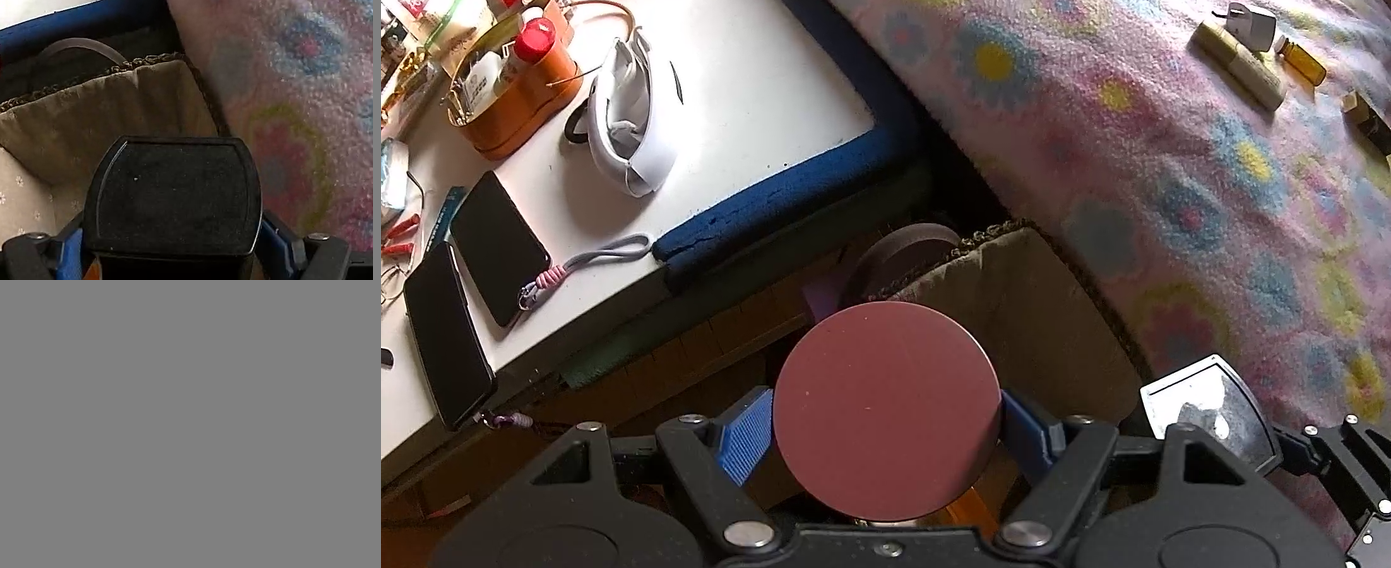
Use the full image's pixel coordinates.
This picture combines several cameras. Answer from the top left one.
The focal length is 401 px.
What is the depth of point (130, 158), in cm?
12.9
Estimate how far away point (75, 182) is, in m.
0.353
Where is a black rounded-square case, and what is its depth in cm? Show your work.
Pixel: (171, 202)
Opposite edges: (83, 215), (261, 221)
Apparent size = √((261 − 83)² + (221 − 215)²) = 178 px
Physical size ≈ 5.3 cm
Distance from the camera = focal length × physical size / apparent size = 401 × 5.3 / 178 = 11.9 cm
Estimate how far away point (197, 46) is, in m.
0.304
